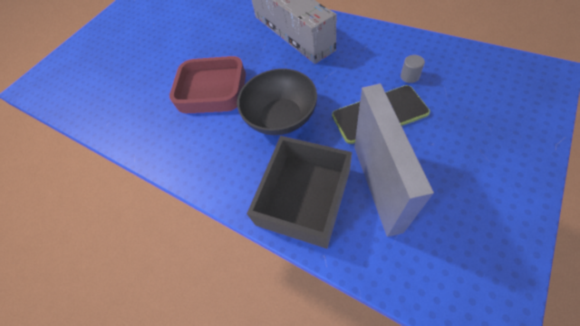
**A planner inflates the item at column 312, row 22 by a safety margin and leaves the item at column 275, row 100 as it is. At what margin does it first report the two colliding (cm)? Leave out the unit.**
7

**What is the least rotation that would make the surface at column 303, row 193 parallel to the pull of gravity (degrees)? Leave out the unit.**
90

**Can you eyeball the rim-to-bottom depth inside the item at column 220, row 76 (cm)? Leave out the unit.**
2

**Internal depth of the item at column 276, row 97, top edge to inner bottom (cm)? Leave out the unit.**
4

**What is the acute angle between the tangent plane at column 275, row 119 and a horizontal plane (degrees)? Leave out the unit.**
0

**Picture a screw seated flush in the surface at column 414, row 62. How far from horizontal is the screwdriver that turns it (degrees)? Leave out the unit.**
89

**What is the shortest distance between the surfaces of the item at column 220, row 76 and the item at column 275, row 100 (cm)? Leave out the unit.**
2

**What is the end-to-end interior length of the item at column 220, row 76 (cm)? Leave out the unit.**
11

